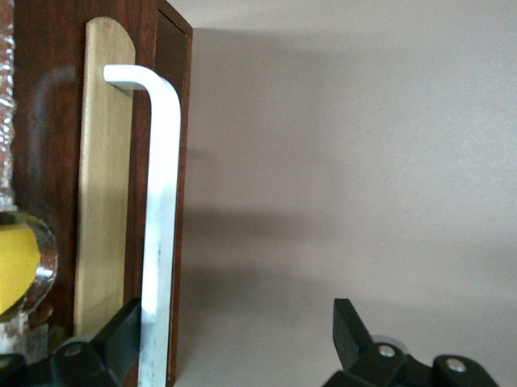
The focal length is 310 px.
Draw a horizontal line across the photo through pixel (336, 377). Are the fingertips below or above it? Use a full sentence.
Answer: The fingertips appear above pixel (336, 377) in the photo.
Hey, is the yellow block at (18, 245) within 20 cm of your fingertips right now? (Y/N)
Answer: Y.
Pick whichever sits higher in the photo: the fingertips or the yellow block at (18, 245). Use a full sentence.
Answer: The yellow block at (18, 245) is higher in the photo.
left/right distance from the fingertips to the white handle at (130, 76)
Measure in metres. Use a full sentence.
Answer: Lining my fingers up with the white handle at (130, 76) takes a sideways move of 0.046 m to the left.
